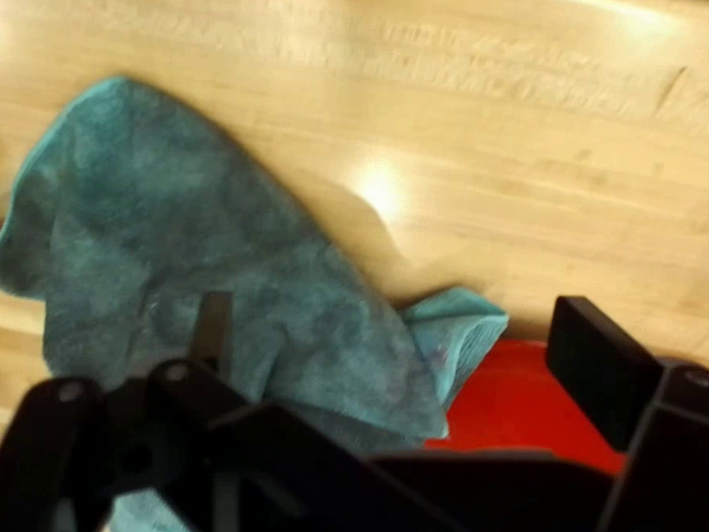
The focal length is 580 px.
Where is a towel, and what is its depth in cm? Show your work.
Location: (191, 227)
Edges: (19, 174), (427, 438)
Size in pixels = √((427 - 19)² + (438 - 174)²) = 486 px
True size ≈ 27.6 cm
Depth = focal length · true size / size in pixels = 580 · 27.6 / 486 = 32.9 cm
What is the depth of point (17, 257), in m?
0.371
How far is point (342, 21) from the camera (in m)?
0.271
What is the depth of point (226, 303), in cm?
15.0
